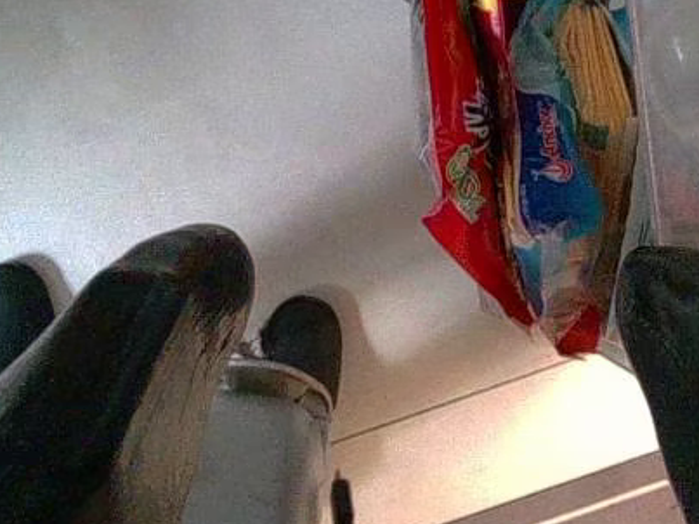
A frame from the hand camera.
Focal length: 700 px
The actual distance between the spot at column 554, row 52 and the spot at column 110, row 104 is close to 17.4 inches.
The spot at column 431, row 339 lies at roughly 26.0 inches from the camera.
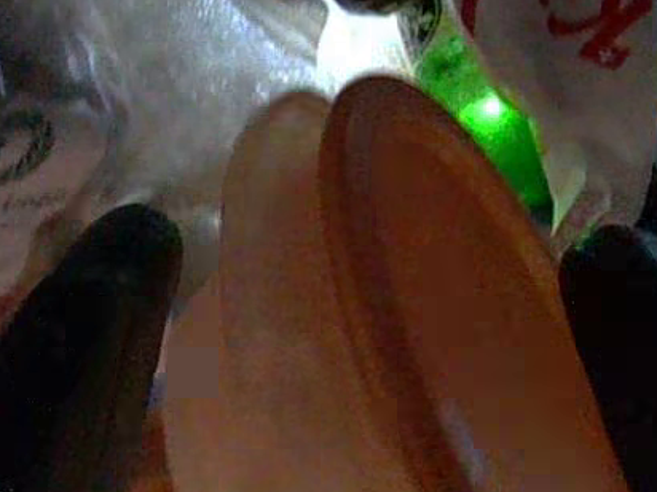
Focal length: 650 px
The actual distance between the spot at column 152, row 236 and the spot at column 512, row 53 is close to 7.0 inches.
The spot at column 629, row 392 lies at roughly 3.1 inches from the camera.
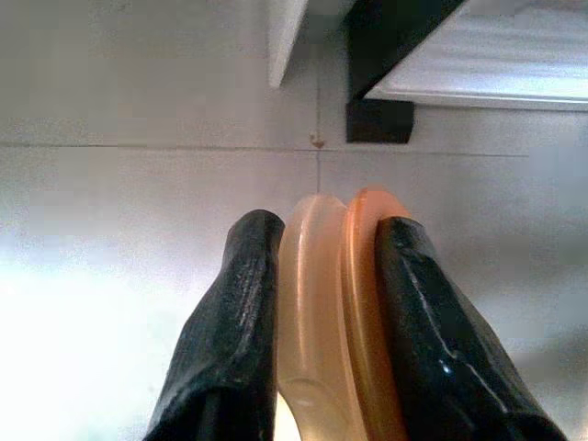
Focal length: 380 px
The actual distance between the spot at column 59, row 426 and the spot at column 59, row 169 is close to 16.6 inches.
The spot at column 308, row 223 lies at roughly 3.6 inches from the camera.
